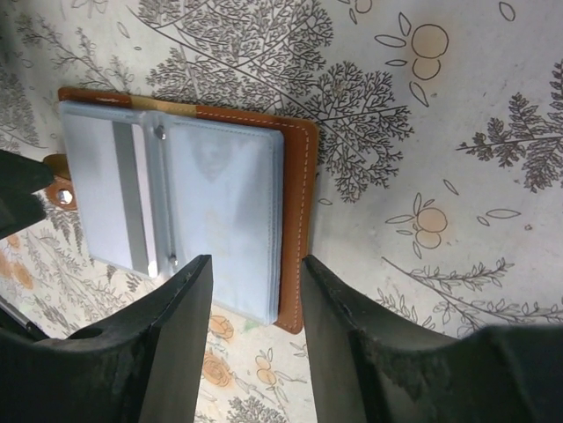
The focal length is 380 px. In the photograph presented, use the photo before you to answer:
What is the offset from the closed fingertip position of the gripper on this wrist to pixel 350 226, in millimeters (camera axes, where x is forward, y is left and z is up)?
(8, -38, 14)

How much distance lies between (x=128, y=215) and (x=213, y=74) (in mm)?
88

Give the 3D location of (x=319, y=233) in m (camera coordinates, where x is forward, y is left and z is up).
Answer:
(0.165, -0.016, -0.009)

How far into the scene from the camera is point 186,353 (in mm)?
96

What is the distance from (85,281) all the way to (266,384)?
158 mm

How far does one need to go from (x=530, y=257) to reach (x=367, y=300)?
0.070m

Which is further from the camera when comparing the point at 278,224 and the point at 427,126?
the point at 278,224

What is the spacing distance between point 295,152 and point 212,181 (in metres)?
0.042

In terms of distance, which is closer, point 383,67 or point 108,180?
point 383,67

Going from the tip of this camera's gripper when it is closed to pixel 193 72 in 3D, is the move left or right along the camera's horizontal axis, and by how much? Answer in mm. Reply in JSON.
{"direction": "left", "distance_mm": 28}

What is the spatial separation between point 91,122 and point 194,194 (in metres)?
0.066

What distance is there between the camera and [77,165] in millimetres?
202

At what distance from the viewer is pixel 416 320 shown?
0.520 feet

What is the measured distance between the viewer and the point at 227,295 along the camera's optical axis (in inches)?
7.45

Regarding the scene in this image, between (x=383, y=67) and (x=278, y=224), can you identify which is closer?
(x=383, y=67)

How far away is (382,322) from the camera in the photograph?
0.081m

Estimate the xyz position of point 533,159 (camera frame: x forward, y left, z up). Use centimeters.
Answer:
(12.0, -7.6, 1.6)

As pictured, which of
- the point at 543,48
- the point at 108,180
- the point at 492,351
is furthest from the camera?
the point at 108,180

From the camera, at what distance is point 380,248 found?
15.4 cm

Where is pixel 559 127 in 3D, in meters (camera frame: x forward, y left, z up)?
(0.114, -0.080, 0.024)

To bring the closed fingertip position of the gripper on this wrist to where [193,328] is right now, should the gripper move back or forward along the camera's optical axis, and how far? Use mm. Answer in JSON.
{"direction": "back", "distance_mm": 45}

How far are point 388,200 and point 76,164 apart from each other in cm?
16.4

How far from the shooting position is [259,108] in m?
0.156

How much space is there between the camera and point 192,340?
10.3 centimetres

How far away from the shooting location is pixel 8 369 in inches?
1.29

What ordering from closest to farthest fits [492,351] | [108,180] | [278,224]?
[492,351] < [278,224] < [108,180]

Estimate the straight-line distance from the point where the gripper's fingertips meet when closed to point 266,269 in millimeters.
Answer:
23
